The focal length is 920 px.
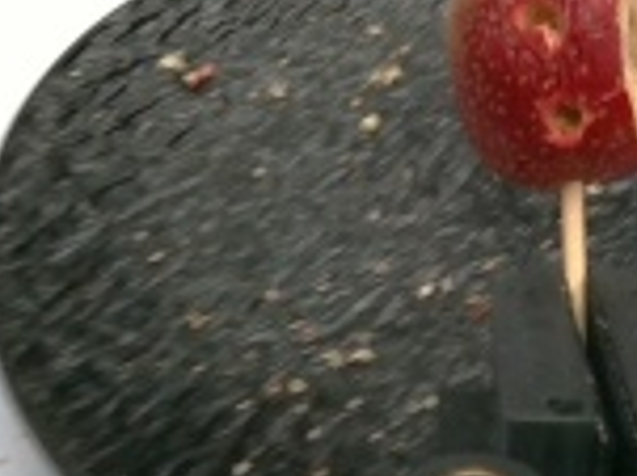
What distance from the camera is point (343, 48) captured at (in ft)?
0.820

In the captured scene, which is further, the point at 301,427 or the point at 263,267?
the point at 263,267

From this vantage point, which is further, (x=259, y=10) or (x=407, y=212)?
(x=259, y=10)

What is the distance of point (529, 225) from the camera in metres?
0.217

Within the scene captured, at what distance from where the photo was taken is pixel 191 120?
22.8 centimetres

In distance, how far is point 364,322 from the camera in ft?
0.644

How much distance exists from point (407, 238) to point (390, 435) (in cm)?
5.3

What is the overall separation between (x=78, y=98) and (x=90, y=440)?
0.290ft

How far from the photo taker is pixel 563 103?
0.082 m

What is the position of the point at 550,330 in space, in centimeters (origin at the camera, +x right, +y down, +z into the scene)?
(2.2, 0.9, 8.3)

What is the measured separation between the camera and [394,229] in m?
0.214

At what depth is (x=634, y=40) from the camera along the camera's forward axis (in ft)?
0.267

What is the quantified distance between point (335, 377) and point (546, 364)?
0.361ft

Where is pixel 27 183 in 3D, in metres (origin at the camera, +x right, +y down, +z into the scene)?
(-0.059, -0.011, 0.204)

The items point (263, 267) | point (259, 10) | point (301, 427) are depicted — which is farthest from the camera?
point (259, 10)

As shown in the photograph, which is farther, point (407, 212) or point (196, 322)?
point (407, 212)

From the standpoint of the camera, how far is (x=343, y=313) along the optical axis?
198mm

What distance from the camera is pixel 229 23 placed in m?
0.247

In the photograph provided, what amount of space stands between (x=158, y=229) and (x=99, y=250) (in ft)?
0.046

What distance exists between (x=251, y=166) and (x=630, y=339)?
15.0cm

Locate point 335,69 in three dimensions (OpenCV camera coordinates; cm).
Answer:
(0.5, -4.4, 24.5)

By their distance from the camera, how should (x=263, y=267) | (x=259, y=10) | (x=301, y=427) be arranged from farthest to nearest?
(x=259, y=10)
(x=263, y=267)
(x=301, y=427)

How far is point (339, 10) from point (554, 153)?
18.1cm
